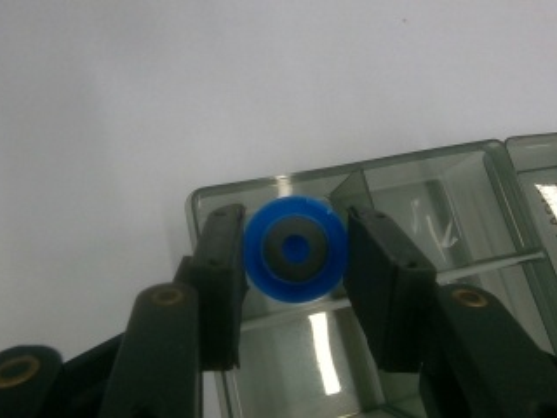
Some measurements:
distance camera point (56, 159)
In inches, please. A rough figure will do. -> 6 inches
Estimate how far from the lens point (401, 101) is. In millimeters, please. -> 207 millimeters
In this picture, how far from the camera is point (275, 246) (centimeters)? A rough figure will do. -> 9 centimeters
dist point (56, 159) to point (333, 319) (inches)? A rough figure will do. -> 6 inches
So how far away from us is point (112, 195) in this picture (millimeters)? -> 165 millimeters
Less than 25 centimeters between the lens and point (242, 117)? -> Yes
